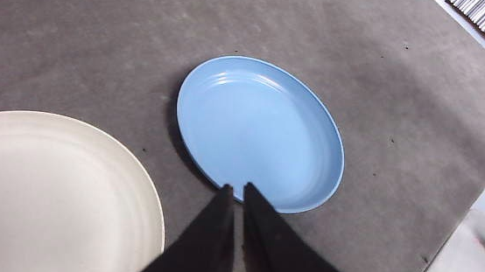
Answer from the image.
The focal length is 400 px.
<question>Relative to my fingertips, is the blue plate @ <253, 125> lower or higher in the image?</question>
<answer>higher</answer>
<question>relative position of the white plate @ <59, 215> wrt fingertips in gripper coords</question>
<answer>left 14.3 cm; down 12.4 cm; forward 15.7 cm</answer>
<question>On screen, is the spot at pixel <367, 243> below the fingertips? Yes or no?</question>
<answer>yes</answer>
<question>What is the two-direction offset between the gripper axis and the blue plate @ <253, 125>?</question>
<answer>right 1.5 cm; down 11.3 cm</answer>
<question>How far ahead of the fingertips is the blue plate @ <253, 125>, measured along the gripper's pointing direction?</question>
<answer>30.6 cm</answer>
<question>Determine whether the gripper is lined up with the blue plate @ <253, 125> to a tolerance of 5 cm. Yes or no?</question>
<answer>no</answer>
